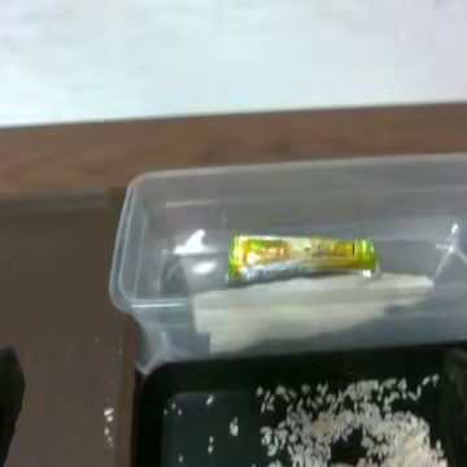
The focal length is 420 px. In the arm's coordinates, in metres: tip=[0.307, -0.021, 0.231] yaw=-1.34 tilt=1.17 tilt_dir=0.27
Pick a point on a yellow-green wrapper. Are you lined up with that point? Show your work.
Yellow-green wrapper: at (267, 258)
Spot straight below the gripper: below the image
Error right in the image: about 0.022 m
Error up in the image: about 0.201 m
Image right, in the arm's axes = (cos(yaw), sin(yaw)) = (cos(-1.34), sin(-1.34)) = (0.229, -0.973)
Image up, in the arm's axes = (-sin(yaw), cos(yaw)) = (0.973, 0.229)
Move = error right * image right + error up * image up = 0.022 * (0.229, -0.973) + 0.201 * (0.973, 0.229) = (0.201, 0.025) m
New position = tip + move = (0.307, -0.021) + (0.201, 0.025) = (0.508, 0.004) m
Length of the move = sqrt(0.201^2 + 0.025^2) = 0.203 m
Lined up (within 0.02 m)? 0.203 >= 0.02, so no
